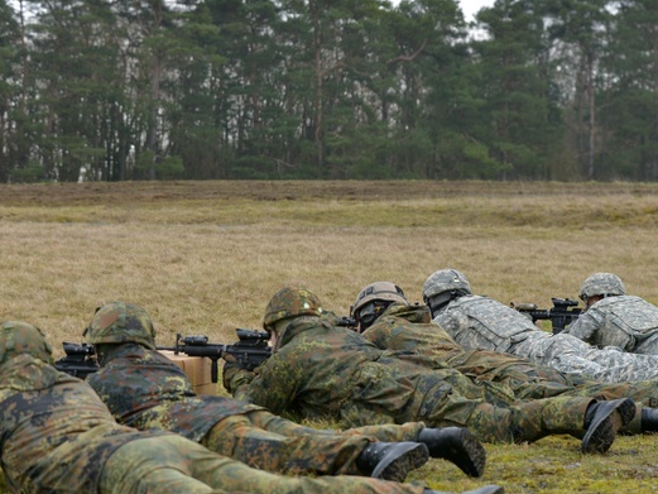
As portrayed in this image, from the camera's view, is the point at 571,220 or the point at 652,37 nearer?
the point at 571,220

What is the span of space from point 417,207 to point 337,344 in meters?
23.9

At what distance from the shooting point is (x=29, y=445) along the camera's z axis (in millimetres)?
6290

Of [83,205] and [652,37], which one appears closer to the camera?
[83,205]

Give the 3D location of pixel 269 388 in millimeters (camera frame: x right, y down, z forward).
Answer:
(-415, 995, 8446)

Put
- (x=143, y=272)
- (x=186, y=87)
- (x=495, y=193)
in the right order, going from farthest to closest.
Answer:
(x=186, y=87), (x=495, y=193), (x=143, y=272)

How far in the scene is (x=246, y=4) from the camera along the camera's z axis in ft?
172

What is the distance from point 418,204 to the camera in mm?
33011

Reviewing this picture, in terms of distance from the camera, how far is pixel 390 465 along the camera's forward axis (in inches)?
241

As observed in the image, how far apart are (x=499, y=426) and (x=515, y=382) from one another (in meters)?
0.72

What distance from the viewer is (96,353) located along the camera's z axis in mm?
7797

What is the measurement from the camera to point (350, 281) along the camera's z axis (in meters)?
19.0

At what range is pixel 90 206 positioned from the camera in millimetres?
32777

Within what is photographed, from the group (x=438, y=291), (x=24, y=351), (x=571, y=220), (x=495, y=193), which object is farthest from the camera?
(x=495, y=193)

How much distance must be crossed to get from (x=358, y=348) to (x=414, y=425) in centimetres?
174

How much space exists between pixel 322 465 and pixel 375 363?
7.01 ft

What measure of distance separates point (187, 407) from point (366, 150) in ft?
150

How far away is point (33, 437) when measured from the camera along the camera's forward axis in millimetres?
6297

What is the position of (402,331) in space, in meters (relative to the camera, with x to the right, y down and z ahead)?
(0.57, 0.66, 9.30)

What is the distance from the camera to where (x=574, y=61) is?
62070mm

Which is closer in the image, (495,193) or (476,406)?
(476,406)

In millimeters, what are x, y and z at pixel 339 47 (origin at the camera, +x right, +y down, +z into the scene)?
(474, -9067, 54449)

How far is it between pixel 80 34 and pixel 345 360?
46.6m
